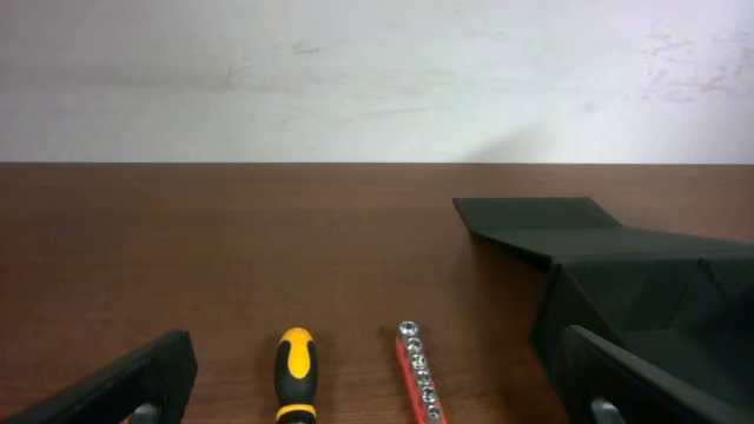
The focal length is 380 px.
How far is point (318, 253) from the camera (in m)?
0.410
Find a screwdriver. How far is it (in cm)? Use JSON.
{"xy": [297, 355], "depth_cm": 25.9}
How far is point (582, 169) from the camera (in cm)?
64.8
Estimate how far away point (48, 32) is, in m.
0.484
